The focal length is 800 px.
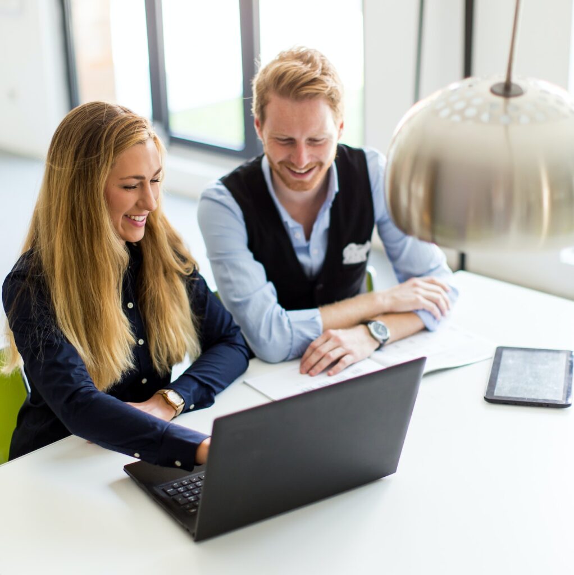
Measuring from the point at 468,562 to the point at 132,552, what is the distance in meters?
0.52

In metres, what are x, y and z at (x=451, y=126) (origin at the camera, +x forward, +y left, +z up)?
(0.92, -0.19, 0.19)

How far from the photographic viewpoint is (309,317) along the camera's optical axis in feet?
6.63

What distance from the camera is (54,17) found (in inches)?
218

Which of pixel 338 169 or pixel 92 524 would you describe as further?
pixel 338 169

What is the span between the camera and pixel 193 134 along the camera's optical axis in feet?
17.2

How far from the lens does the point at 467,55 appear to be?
3.12 meters

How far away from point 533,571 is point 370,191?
1307mm

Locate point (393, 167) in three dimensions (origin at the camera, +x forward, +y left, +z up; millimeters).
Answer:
(992, -133, 149)

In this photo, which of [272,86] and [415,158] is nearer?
[415,158]

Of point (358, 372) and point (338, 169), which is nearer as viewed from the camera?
point (358, 372)

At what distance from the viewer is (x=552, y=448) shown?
152 centimetres

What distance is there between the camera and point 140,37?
5414 mm

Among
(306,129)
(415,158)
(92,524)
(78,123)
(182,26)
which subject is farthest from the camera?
(182,26)

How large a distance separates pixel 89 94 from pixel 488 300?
4.33 meters

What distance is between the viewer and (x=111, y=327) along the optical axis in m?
1.68

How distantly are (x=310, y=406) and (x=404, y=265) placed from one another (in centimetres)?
116

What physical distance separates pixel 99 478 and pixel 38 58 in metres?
4.81

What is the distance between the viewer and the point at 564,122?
2.95 feet

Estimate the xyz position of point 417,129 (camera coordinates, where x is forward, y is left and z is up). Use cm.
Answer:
(96, -16, 19)

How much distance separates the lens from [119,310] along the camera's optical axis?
1.73 metres

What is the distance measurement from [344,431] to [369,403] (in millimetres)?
63

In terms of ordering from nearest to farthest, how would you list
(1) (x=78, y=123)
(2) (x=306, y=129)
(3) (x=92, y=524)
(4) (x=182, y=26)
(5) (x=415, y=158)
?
1. (5) (x=415, y=158)
2. (3) (x=92, y=524)
3. (1) (x=78, y=123)
4. (2) (x=306, y=129)
5. (4) (x=182, y=26)
